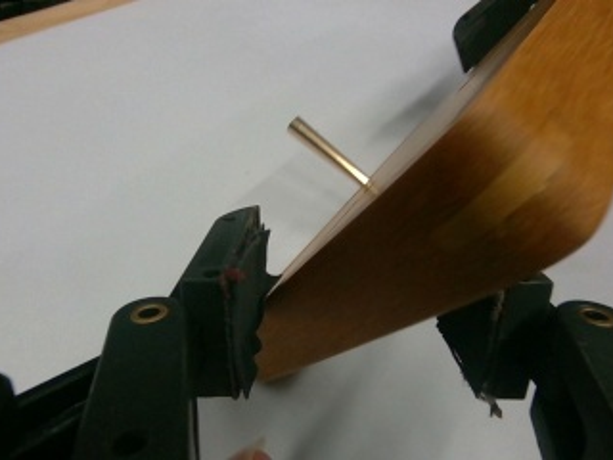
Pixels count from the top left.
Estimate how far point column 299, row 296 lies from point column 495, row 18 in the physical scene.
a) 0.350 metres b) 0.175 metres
b
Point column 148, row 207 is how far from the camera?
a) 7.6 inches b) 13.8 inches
a
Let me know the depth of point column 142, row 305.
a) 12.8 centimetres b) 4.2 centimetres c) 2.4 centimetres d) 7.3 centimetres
d
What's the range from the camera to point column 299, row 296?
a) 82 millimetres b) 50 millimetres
a
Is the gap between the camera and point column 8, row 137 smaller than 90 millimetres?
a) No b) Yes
a
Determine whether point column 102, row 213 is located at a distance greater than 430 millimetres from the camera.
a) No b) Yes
a
